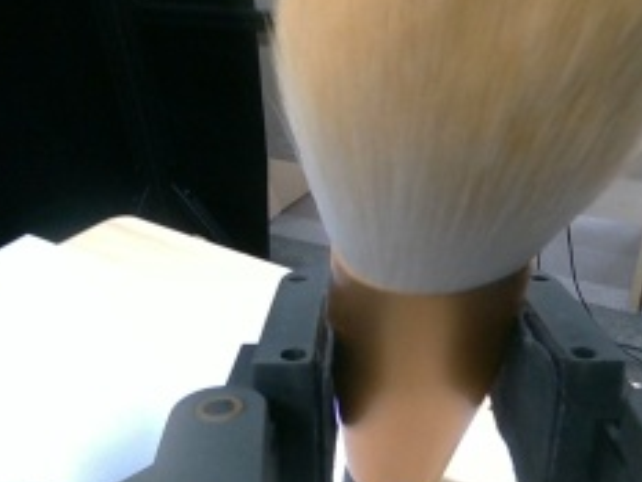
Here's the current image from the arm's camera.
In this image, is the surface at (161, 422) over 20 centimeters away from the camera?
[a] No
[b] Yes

b

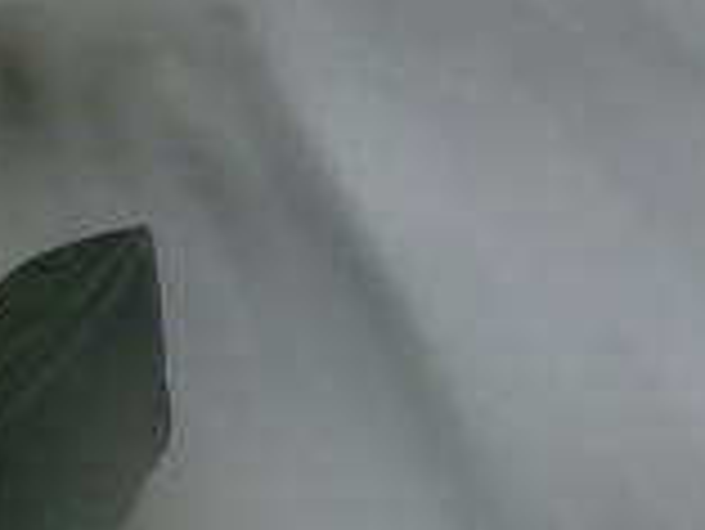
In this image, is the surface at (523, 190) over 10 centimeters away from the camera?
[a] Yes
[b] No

a

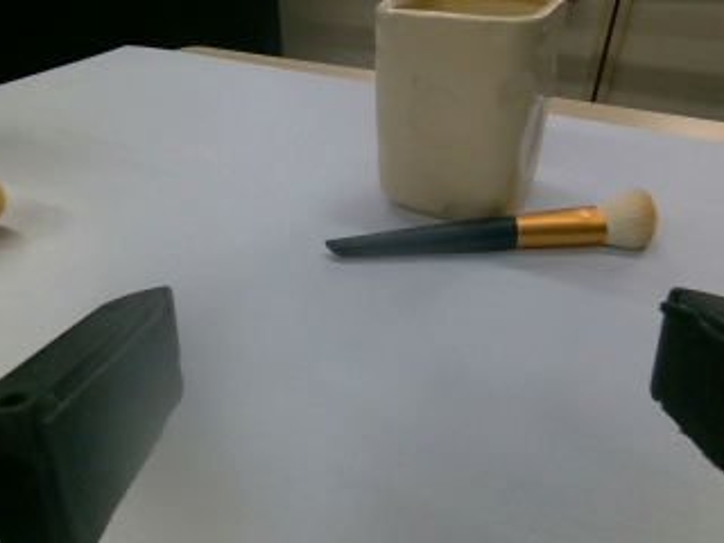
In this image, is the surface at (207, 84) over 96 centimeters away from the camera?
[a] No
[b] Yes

a

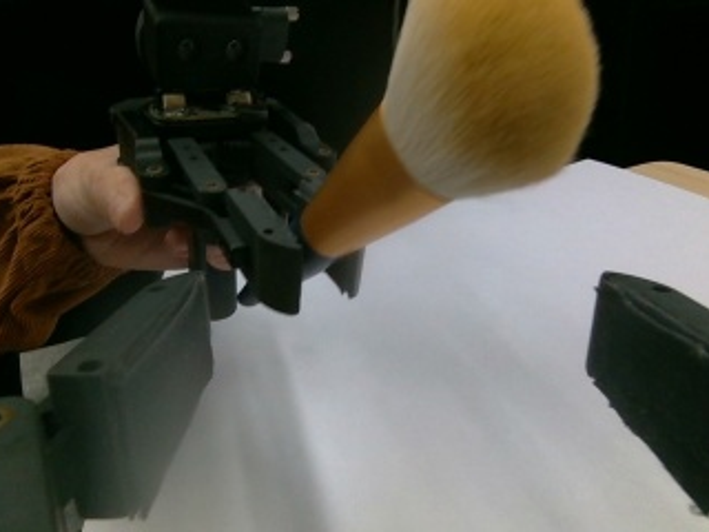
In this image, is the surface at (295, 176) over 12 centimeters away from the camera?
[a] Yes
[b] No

a

